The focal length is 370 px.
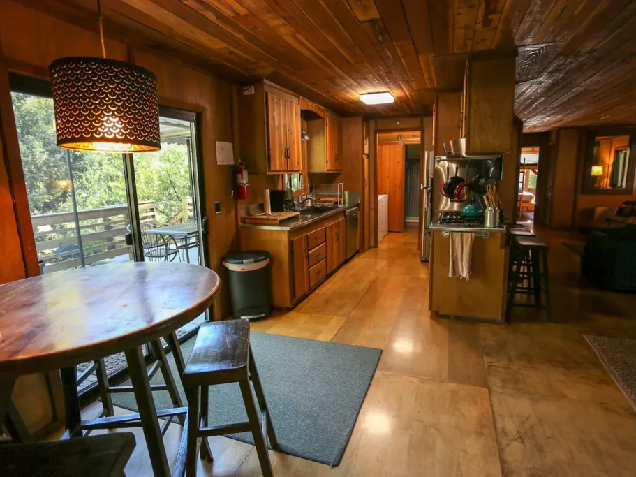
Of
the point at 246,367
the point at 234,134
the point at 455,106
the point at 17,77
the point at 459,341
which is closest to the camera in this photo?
the point at 246,367

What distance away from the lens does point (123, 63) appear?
142 centimetres

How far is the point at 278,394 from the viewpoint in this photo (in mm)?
2393

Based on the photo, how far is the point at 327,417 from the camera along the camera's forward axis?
7.09 ft

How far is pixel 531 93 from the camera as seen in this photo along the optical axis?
4427 mm

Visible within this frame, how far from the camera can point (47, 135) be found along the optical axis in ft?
7.35

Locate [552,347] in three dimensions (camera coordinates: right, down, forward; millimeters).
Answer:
(1874, 870, 2936)

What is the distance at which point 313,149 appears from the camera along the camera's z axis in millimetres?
5524

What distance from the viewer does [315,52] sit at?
2891 millimetres

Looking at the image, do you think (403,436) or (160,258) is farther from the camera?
(160,258)

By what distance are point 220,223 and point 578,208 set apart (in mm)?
8129

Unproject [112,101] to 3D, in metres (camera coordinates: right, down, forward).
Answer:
(-0.79, -0.52, 1.41)

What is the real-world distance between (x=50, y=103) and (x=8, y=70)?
1.18 ft

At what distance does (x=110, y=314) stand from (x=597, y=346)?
341 centimetres

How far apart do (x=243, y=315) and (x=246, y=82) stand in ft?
7.52

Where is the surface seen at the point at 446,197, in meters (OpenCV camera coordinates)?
(1.61, -0.51, 4.60)

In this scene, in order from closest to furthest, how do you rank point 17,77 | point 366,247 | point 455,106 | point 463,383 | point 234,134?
point 17,77, point 463,383, point 234,134, point 455,106, point 366,247

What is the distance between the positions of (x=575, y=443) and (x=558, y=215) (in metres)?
7.71

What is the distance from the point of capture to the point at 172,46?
263 centimetres

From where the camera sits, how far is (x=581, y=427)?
2.03m

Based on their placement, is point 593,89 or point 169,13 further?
point 593,89

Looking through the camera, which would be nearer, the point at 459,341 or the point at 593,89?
the point at 459,341

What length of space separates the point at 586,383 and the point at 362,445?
1.63 metres
